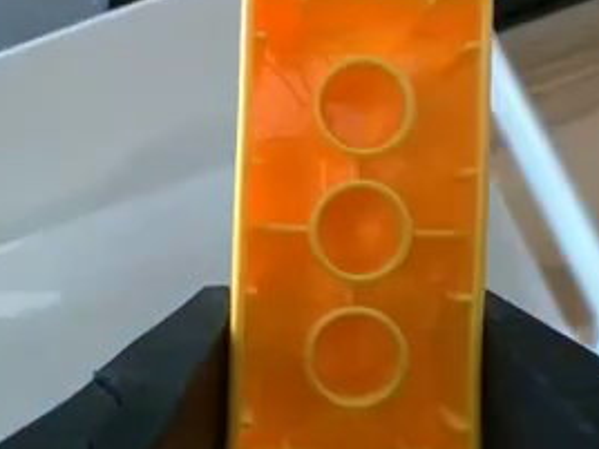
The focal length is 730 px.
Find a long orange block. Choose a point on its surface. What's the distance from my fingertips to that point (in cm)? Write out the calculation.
Where the fingertips would meet: pixel (347, 325), depth ≈ 11.0 cm
Long orange block: pixel (358, 287), depth ≈ 8.8 cm
Forward = object depth - fingertip depth = 8.8 - 11.0 = -2.2 cm
Right of the fingertips ≈ -0.1 cm
Down from the fingertips ≈ -0.8 cm
Straight-line distance = √(forward² + right² + down²) = √((-2.2)² + (-0.1)² + (-0.8)²) = 2.3 cm
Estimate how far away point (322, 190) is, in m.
0.089
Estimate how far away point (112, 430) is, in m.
0.064
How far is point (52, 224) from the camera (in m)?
0.223
